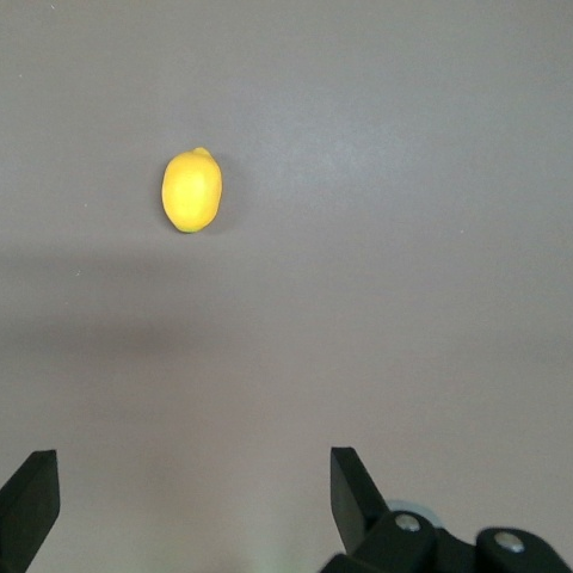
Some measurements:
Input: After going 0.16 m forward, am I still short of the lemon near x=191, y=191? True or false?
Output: True
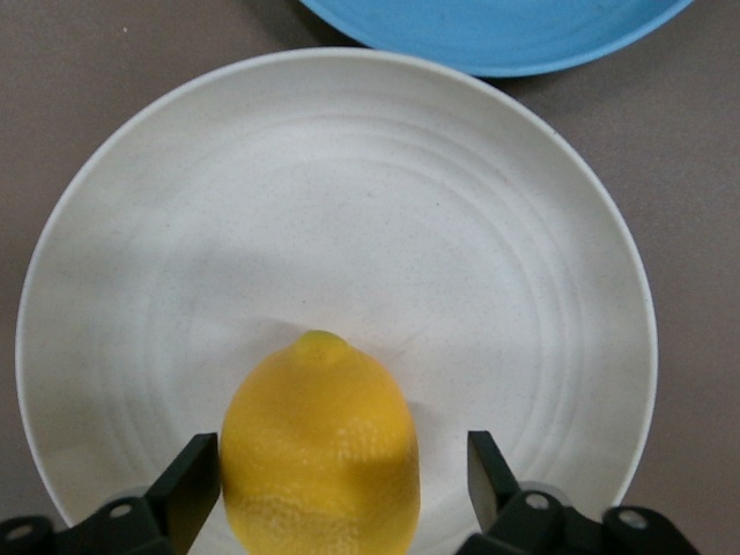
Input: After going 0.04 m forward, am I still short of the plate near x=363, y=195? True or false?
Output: False
